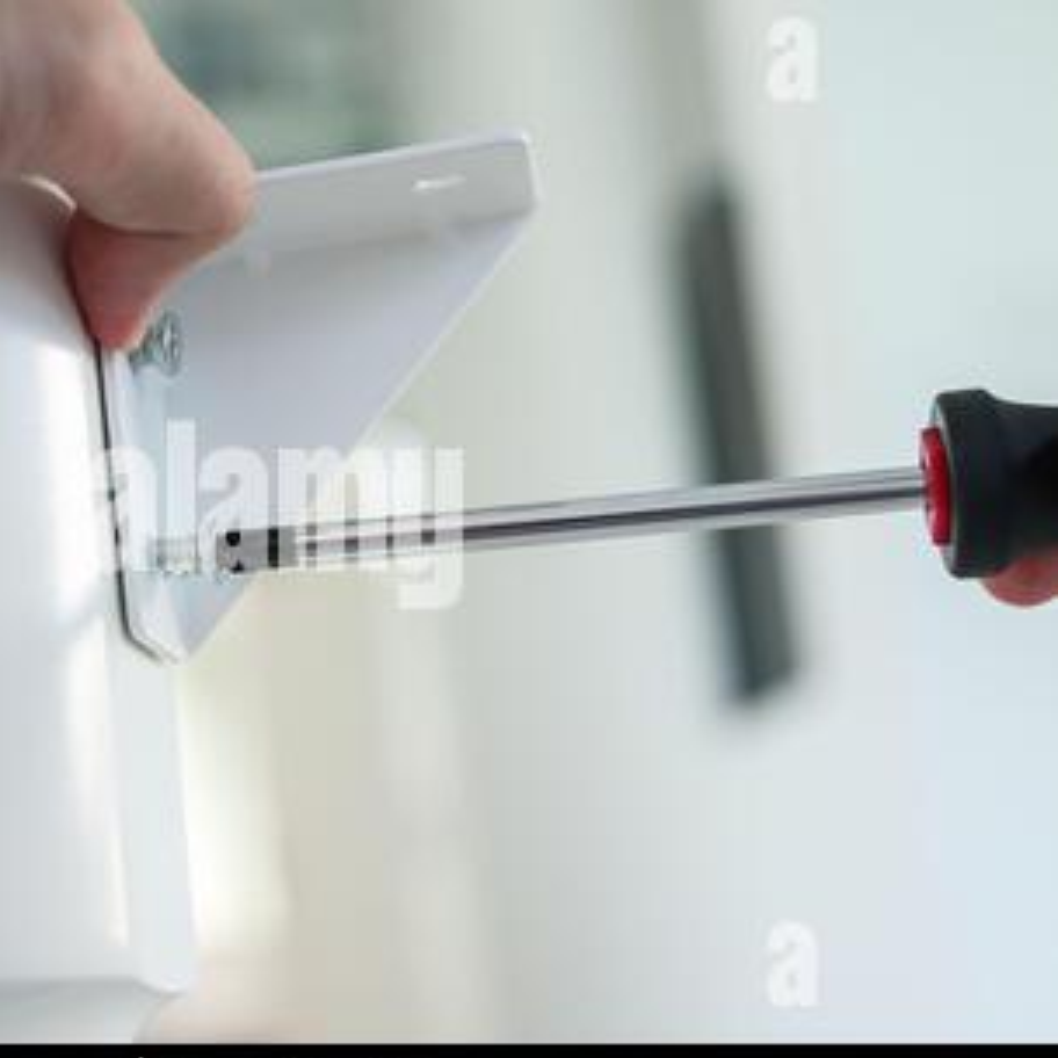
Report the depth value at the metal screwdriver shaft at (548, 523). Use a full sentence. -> The metal screwdriver shaft at (548, 523) has a depth from the camera of 0.292 metres.
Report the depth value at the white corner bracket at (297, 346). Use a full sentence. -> The white corner bracket at (297, 346) has a depth from the camera of 0.321 metres.
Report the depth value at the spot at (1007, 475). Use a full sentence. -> The spot at (1007, 475) has a depth from the camera of 0.276 metres.
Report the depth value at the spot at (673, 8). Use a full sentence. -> The spot at (673, 8) has a depth from the camera of 0.479 metres.
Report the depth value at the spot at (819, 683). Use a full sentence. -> The spot at (819, 683) has a depth from the camera of 0.442 metres.
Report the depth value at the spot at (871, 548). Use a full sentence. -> The spot at (871, 548) has a depth from the camera of 0.433 metres.
